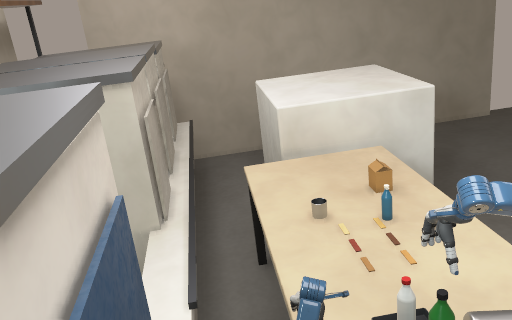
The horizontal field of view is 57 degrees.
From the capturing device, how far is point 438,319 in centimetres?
147.9

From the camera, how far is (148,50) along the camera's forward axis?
3809 millimetres

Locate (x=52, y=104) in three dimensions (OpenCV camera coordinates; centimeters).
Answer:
(-48.8, -13.3, 112.2)

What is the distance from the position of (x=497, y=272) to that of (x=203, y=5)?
16.157 feet

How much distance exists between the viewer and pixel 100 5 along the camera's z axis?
5.785m

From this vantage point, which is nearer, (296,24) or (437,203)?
(437,203)

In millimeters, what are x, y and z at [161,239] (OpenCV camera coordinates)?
(-594, 499, 2939)

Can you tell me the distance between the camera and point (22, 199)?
2.340 ft

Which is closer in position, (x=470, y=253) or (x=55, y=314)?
(x=55, y=314)

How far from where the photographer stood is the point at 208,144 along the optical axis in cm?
654.1

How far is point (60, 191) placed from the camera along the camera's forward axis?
949mm

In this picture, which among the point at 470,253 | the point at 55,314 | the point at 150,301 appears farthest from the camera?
the point at 150,301

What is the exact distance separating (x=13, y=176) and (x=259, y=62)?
5.745 meters

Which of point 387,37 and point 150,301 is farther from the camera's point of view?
point 387,37

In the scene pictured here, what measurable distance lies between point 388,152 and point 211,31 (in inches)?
132.49

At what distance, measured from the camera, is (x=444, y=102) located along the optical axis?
22.331 feet

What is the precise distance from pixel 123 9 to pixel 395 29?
11.783ft

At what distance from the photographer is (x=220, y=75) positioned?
6.255 meters

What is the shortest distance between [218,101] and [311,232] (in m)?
4.083

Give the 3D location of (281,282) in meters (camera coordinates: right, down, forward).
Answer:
(0.117, 0.562, 2.147)

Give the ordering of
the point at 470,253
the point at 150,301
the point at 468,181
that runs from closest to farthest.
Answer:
the point at 468,181 < the point at 470,253 < the point at 150,301

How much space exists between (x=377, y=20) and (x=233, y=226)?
3.586 meters

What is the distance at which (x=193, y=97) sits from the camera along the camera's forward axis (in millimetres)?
6302
